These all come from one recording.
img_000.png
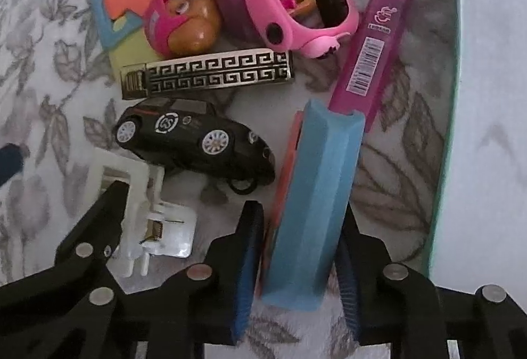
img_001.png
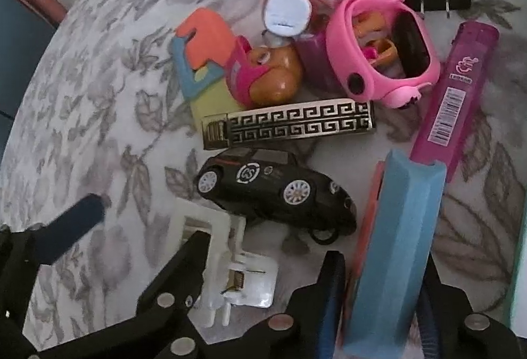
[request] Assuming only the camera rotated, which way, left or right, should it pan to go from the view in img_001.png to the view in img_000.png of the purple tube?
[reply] Right.
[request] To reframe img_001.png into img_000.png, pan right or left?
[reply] Right.
